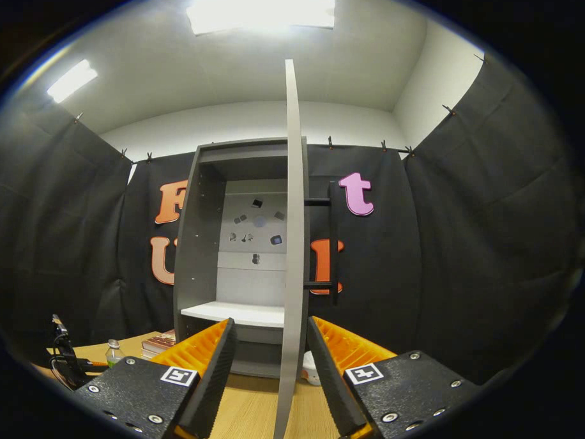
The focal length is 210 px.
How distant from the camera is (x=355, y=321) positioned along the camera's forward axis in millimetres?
849

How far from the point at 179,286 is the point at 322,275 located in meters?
0.657

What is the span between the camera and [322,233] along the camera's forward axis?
1.022m

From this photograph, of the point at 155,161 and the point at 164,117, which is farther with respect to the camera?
the point at 164,117

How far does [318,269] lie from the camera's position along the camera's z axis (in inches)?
37.93

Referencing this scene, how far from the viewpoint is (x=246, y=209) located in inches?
34.28

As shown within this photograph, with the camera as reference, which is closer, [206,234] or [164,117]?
[206,234]

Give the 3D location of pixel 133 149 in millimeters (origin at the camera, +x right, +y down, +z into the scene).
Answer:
(-1886, -1001, 1790)

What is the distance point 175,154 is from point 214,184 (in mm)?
755

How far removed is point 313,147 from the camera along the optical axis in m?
1.222

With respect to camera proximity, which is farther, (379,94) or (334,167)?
(379,94)

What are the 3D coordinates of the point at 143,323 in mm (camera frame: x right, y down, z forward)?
(-860, 698, 812)

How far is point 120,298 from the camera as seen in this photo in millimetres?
819

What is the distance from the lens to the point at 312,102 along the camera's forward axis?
6.657 feet

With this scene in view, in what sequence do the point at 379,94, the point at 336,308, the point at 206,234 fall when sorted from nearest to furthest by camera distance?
1. the point at 206,234
2. the point at 336,308
3. the point at 379,94

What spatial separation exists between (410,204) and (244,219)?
2.894 ft

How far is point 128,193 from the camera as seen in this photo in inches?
41.23

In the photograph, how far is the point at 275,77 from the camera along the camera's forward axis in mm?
1647

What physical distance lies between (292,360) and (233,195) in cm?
84.8

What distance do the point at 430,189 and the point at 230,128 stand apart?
1.889 metres

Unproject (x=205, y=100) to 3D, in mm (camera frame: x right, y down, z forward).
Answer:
(-984, -1658, 1907)

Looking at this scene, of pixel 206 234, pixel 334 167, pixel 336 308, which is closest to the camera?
pixel 206 234

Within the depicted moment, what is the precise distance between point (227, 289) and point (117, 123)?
3.088m
